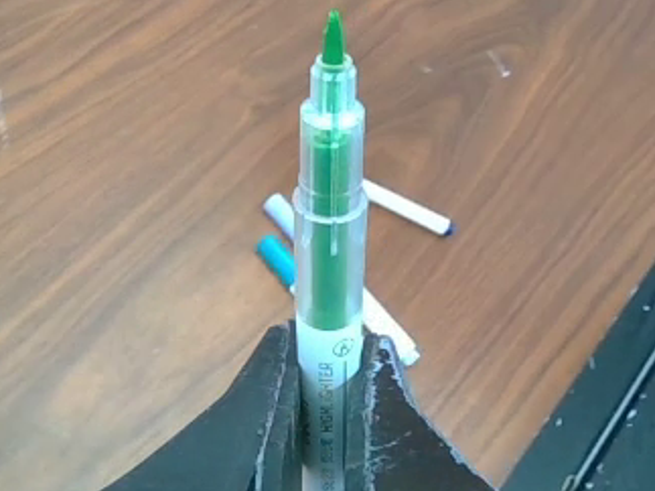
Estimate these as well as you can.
- the point at 532,392 observed depth: 45.6 cm.
- the point at 420,181 observed depth: 50.1 cm.
- real distance the point at 420,181 to the point at 313,195: 40.8 cm.
- the point at 572,331 observed depth: 48.4 cm.
- measured depth of the point at 418,475: 8.1 cm.
- depth excess of the point at 250,9 over the point at 313,195: 42.6 cm.
